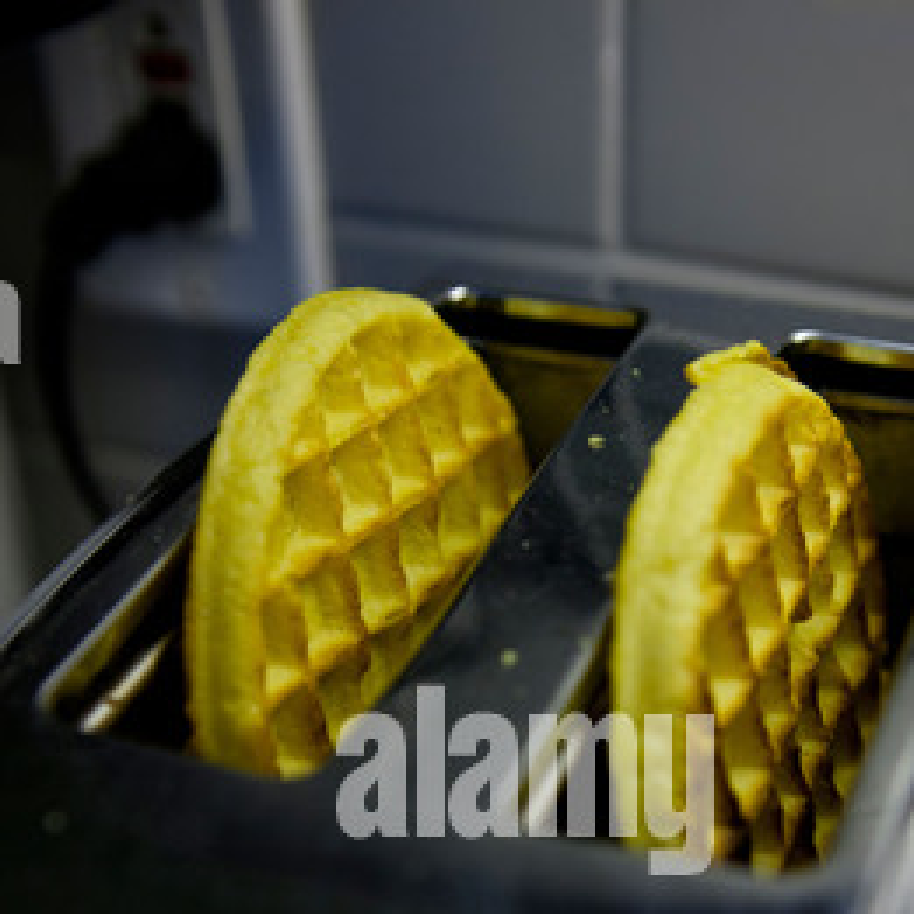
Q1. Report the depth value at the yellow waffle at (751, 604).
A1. 0.366 meters

